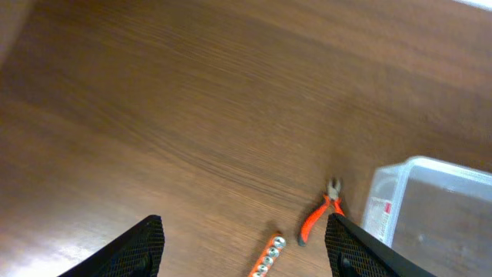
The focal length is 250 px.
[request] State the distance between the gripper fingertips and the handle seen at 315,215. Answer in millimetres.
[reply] 303 millimeters
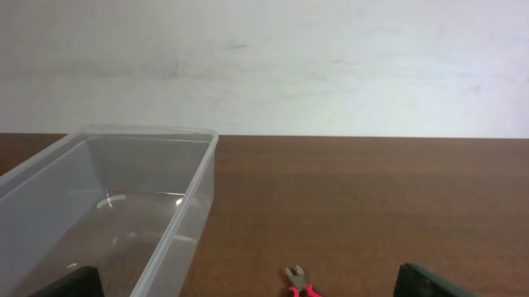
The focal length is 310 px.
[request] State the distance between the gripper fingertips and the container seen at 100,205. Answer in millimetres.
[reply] 386 millimeters
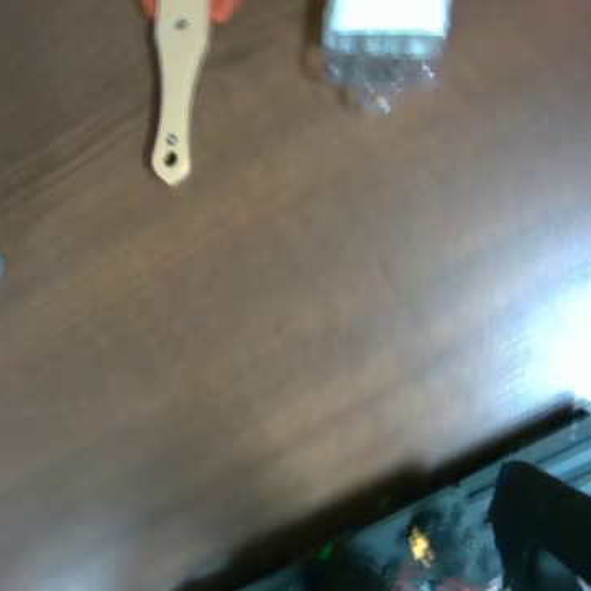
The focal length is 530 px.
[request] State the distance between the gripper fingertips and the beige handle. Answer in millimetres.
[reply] 327 millimeters
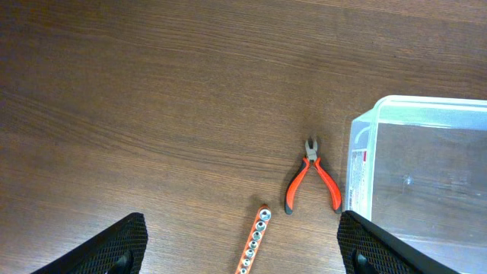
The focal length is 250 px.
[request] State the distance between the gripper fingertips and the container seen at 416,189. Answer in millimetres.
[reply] 356 millimeters
